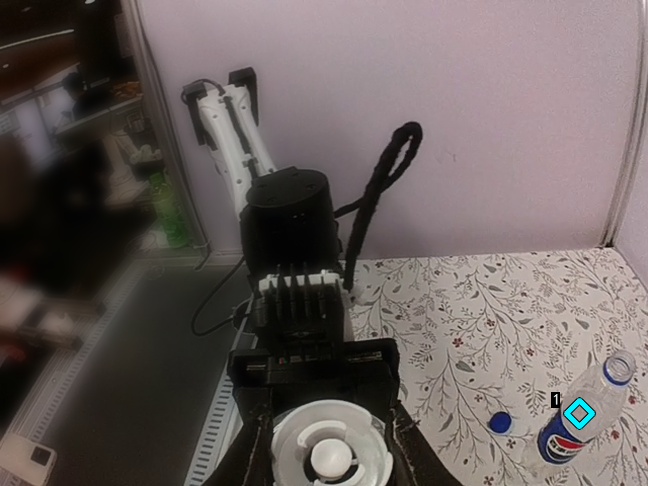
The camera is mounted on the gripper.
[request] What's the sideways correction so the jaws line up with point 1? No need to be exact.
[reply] Right by 236 mm
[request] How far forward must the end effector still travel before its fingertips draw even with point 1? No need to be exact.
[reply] Approx. 80 mm
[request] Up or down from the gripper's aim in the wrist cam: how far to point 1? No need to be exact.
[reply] Down by 158 mm
